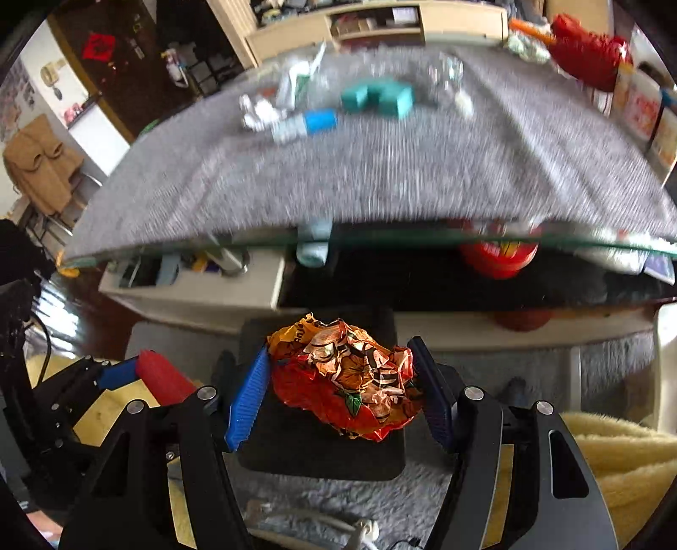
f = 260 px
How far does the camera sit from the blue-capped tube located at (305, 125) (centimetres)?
19.6 centimetres
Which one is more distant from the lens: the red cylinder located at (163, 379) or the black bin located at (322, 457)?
the black bin
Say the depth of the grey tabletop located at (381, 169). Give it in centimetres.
16.1 centimetres
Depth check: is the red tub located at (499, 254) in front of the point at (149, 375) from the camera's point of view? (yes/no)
no
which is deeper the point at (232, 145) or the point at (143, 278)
the point at (143, 278)
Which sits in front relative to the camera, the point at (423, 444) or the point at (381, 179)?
the point at (381, 179)
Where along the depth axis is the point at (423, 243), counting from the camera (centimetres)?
13.9 centimetres
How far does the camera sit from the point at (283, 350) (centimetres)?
10.2 centimetres
